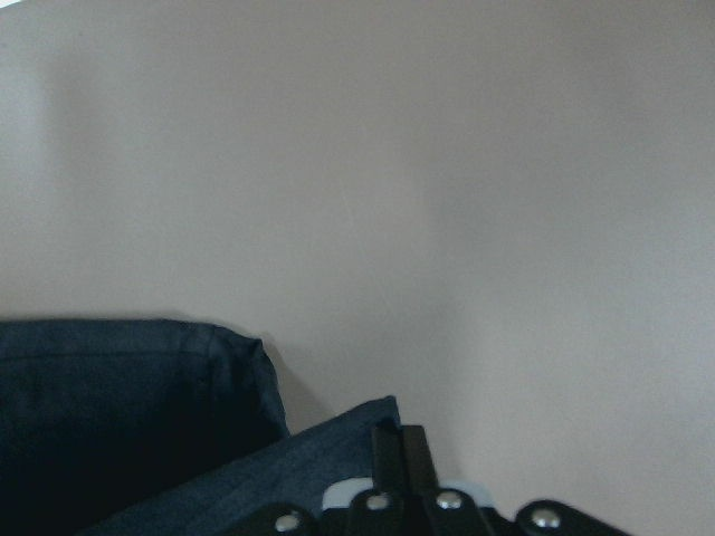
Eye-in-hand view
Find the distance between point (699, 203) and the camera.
0.277 m, roughly.
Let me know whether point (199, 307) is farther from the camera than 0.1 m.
yes
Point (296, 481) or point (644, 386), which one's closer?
Point (296, 481) sits closer.
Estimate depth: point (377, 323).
Depth: 0.269 m.
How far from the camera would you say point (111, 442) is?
Point (111, 442) sits about 0.238 m away.
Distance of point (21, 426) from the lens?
Approximately 0.238 m.
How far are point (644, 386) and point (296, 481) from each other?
Roughly 0.185 m in a straight line.
